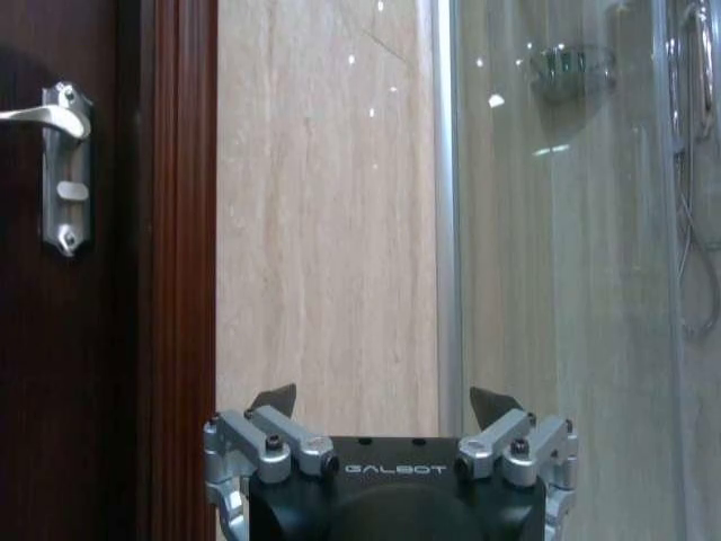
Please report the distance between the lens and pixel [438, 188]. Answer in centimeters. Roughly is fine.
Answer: 77
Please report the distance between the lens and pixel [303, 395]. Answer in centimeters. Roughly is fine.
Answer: 51
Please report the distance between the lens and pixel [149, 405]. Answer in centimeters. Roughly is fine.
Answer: 37
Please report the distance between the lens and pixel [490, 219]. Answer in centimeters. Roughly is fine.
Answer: 73
